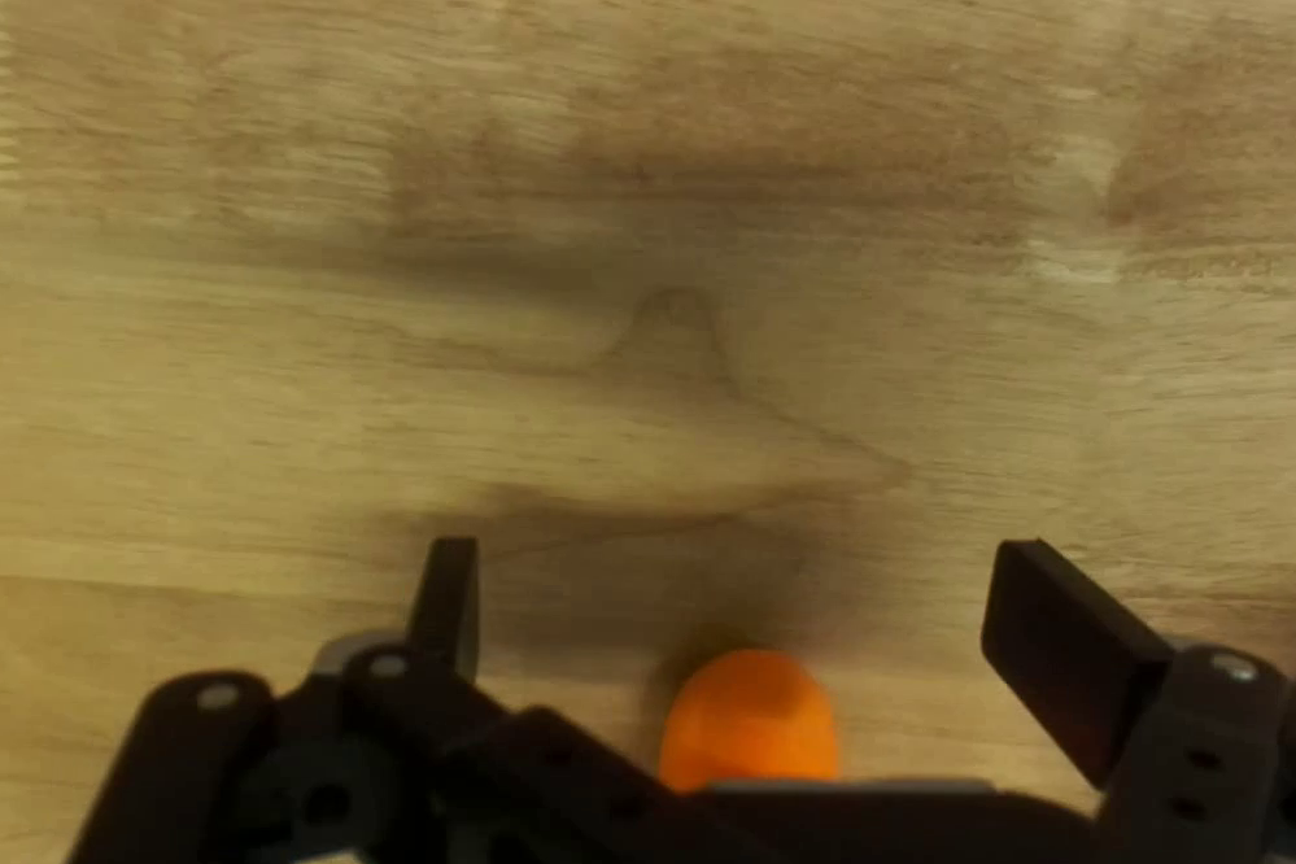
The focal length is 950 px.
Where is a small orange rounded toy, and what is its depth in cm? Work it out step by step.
Pixel: (749, 723)
Opposite edges: (666, 725), (830, 710)
Size in the image = √((830 - 666)² + (725 - 710)²) = 165 px
Real size ≈ 3.4 cm
Distance from the camera = focal length · real size / size in the image = 950 · 3.4 / 165 = 19.6 cm
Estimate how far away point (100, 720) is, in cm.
22.7
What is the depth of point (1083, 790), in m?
0.219
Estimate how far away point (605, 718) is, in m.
0.219
